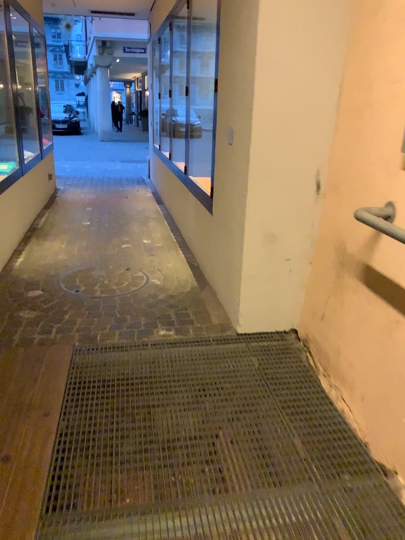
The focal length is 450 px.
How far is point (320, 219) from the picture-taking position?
7.84ft

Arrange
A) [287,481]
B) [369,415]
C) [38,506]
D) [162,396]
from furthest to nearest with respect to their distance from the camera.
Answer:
[162,396] > [369,415] > [287,481] > [38,506]

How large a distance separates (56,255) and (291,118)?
2384 millimetres

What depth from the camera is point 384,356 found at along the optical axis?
176 centimetres

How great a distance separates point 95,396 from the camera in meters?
2.00

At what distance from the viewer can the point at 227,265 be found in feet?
8.77

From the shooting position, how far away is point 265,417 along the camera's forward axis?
1.90m

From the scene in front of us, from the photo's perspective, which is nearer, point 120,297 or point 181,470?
point 181,470

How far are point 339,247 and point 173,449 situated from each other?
4.01 feet

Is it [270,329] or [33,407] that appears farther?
[270,329]

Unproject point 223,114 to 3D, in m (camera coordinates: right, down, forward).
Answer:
(0.13, -0.87, 2.58)

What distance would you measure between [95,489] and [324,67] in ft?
6.82

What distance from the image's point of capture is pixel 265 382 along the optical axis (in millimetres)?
2158

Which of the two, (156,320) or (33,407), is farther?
(156,320)

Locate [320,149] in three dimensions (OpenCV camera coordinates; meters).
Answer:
(0.62, -0.59, 2.32)

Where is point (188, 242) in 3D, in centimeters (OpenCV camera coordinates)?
(-13, -20, 417)

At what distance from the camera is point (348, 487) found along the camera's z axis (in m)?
1.57

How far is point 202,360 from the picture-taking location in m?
2.34

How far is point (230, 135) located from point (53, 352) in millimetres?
1532

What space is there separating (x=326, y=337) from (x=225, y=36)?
1801 mm

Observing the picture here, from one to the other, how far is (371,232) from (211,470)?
117 cm

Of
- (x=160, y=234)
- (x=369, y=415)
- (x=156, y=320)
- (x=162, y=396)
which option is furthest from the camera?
(x=160, y=234)

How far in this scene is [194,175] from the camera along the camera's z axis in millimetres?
4387
